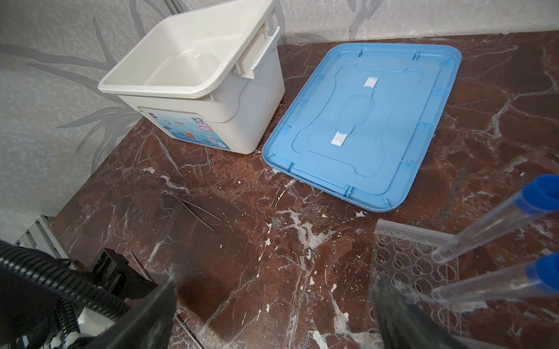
Prompt: Give the coordinates of the blue label relative to where the fingertips meet when the gripper is closed, in cm, camera axes x forward, y left, z up.
Response: (29.5, 16.7, 14.2)

Prompt: How far is the blue rectangular lid from the closed-fingertip point along each camera axis (x forward, y left, z up)? Report x, y, z in cm, measured from the fingertips.
Response: (25.0, -14.1, 11.7)

